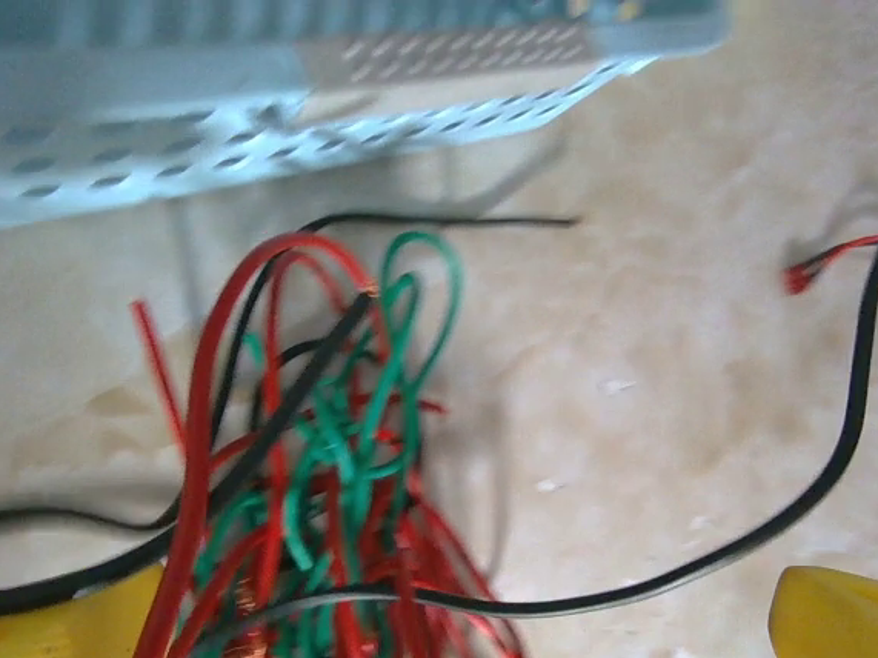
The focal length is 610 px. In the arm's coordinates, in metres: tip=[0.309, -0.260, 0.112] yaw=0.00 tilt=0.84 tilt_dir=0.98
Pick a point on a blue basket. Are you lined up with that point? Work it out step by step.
Blue basket: pixel (217, 93)
Going straight down, the gripper lands at: (320, 559)
Gap right in the image ≈ -0.042 m
Gap up in the image ≈ 0.079 m
Image right, in the arm's axes = (cos(yaw), sin(yaw)) = (cos(0.00), sin(0.00)) = (1.000, 0.000)
Image up, in the arm's axes = (-sin(yaw), cos(yaw)) = (0.000, 1.000)
Move = gap right × image right + gap up × image up = -0.042 × (1.000, 0.000) + 0.079 × (0.000, 1.000) = (-0.042, 0.079) m
New position = tip + move = (0.309, -0.260) + (-0.042, 0.079) = (0.267, -0.181) m
Length of the move = √((-0.042)² + 0.079²) = 0.089 m
Lined up (within 0.02 m)? 0.089 ≥ 0.02, so no
